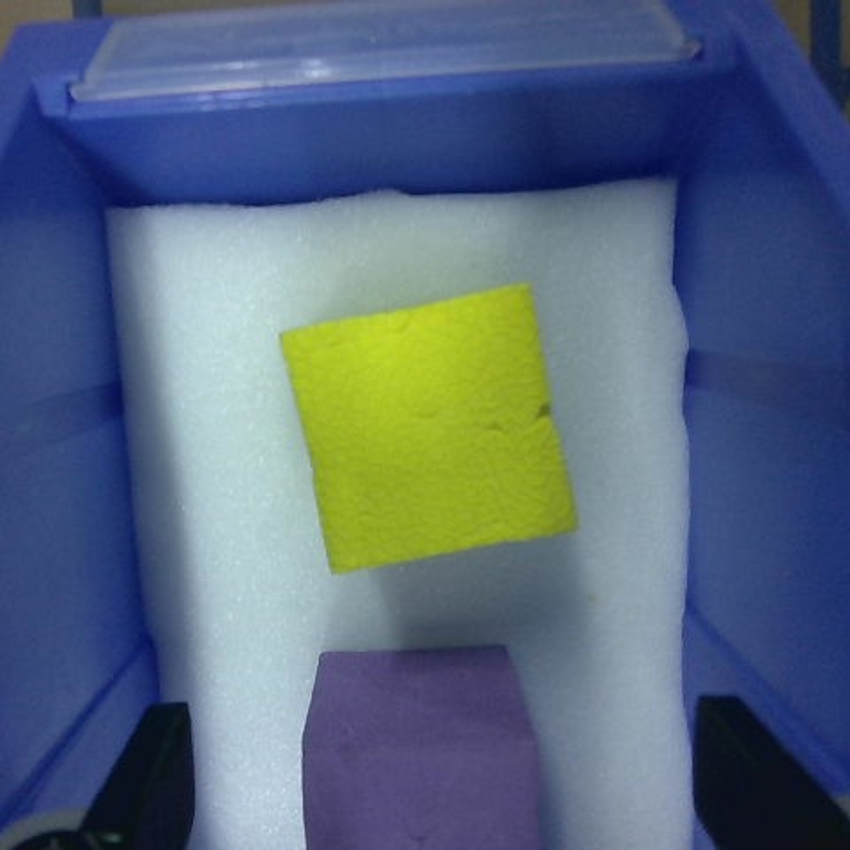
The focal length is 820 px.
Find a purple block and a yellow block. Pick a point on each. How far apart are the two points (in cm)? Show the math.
Purple block: at (424, 746), depth ≈ 20.2 cm
Yellow block: at (431, 427), depth ≈ 18.8 cm
Gap in the image plane ≈ 7.9 cm
Depth gap = 20.2 - 18.8 = 1.4 cm
Total distance = sqrt(gap in the image plane^2 + depth gap^2) = sqrt(7.9^2 + 1.4^2) = 8.0 cm
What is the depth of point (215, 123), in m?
0.214
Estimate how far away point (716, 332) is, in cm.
22.1
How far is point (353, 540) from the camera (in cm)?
19.1
